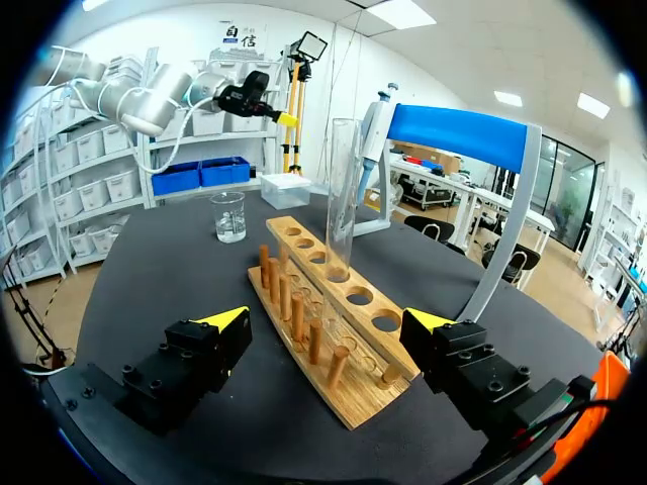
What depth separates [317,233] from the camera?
43.5 centimetres

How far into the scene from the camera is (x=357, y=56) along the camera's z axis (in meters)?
2.15

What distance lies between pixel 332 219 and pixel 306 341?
123 millimetres

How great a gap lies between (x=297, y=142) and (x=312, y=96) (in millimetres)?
795

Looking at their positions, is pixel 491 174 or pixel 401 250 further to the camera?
pixel 491 174

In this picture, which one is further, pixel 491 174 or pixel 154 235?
pixel 491 174

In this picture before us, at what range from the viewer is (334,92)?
2.27 meters

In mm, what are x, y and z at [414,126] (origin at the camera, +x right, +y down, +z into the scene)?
(131, -165, 273)

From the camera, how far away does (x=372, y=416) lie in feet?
0.43

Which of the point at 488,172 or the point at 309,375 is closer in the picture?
the point at 309,375

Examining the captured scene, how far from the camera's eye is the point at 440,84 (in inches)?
126.32

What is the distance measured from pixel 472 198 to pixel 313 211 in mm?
1517

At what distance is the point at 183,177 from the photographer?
1.32 m

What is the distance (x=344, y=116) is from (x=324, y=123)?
0.35m

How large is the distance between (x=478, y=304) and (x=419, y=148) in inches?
129.53

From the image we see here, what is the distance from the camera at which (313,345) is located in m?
0.15

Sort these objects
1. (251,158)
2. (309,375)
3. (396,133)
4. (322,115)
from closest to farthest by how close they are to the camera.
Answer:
(309,375), (396,133), (251,158), (322,115)

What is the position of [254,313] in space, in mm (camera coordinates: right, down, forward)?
(-89, 94, 234)

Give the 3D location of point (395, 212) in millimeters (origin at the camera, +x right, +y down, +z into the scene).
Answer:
(923, -315, 2792)

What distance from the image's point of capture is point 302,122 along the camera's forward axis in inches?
88.69

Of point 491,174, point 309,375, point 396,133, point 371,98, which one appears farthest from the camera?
point 491,174

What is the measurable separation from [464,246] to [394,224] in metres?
1.92

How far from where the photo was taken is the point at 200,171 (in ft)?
4.61
